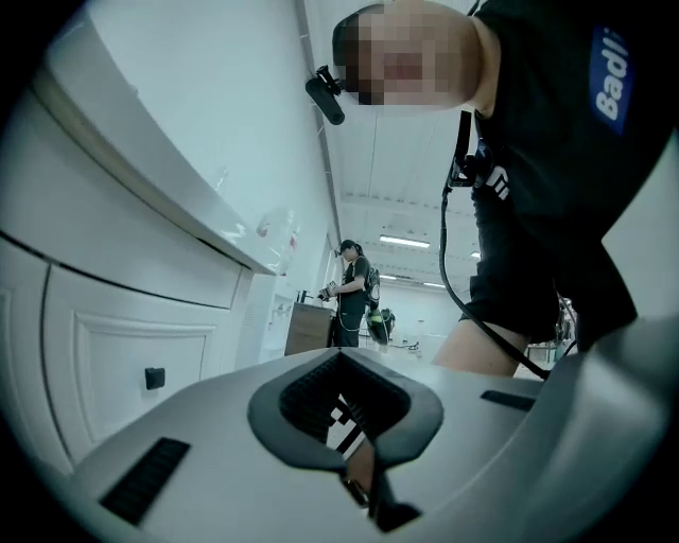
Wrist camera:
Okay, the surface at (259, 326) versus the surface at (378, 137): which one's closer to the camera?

surface at (259, 326)

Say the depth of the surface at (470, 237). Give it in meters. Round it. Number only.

3.4

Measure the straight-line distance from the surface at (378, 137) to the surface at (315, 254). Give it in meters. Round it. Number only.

1.9

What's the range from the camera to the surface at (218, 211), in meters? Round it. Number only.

0.2

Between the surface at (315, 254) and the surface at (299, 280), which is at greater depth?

surface at (315, 254)

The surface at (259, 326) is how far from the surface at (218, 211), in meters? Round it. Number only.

0.7

